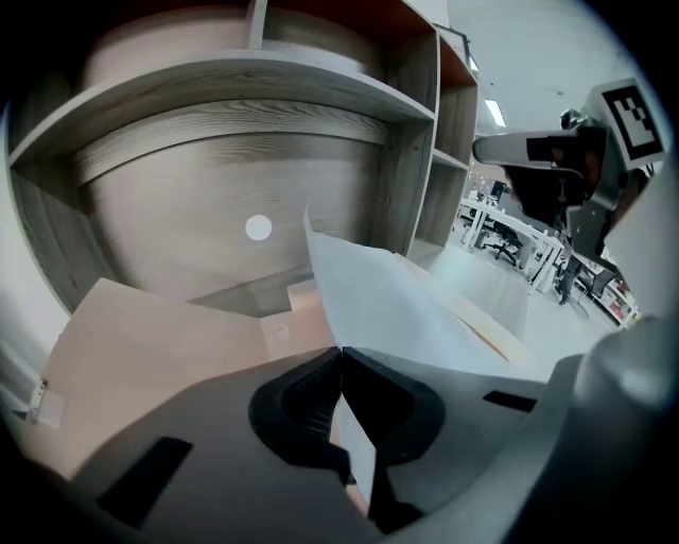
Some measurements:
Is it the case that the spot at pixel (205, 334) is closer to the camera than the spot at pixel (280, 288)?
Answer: yes
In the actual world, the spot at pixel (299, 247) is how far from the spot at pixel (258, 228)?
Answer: Just about 10.1 centimetres.
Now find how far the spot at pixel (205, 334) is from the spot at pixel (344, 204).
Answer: roughly 35.7 centimetres
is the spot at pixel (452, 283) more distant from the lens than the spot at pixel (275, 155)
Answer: yes
